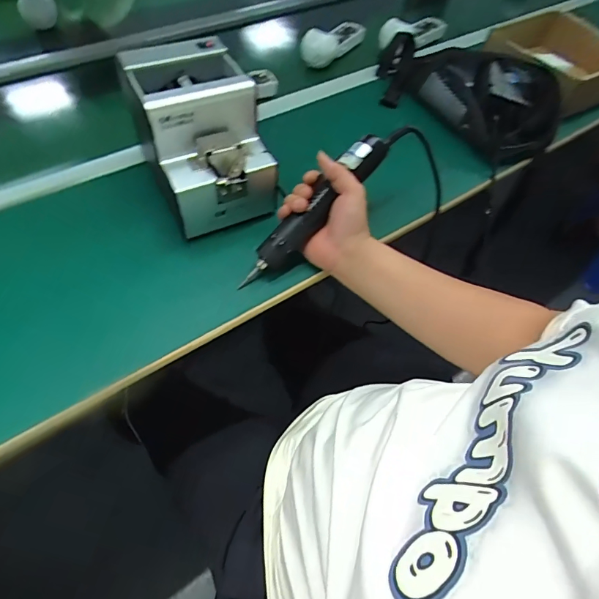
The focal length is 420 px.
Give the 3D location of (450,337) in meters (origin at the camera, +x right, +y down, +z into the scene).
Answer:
(0.177, 0.045, 0.496)

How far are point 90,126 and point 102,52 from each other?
16.7 cm

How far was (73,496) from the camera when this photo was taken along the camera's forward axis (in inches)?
39.45

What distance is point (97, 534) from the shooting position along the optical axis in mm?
1001

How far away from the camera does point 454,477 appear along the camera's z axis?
0.292m

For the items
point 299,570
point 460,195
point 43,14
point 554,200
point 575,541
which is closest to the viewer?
point 575,541

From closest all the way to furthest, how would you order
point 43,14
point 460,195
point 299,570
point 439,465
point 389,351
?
point 439,465 < point 299,570 < point 460,195 < point 389,351 < point 43,14

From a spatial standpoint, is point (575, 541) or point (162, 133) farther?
point (162, 133)

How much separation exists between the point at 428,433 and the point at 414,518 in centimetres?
8.1

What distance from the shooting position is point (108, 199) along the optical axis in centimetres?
57.0

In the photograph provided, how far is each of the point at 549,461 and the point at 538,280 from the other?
1381mm

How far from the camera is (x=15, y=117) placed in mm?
837

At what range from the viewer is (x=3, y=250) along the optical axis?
542 mm

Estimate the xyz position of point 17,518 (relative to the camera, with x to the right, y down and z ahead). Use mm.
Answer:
(-612, 474, 919)

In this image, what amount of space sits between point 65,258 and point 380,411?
459 mm

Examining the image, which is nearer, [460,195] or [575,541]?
[575,541]

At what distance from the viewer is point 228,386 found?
82.6 centimetres

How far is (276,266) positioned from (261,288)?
3.3cm

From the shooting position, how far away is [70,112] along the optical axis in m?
0.841

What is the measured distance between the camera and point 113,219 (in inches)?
22.84

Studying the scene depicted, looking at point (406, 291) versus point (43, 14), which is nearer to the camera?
point (406, 291)

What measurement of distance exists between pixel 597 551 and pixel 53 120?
1.031m

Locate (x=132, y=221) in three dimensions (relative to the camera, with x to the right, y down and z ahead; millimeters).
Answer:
(-233, -109, 593)
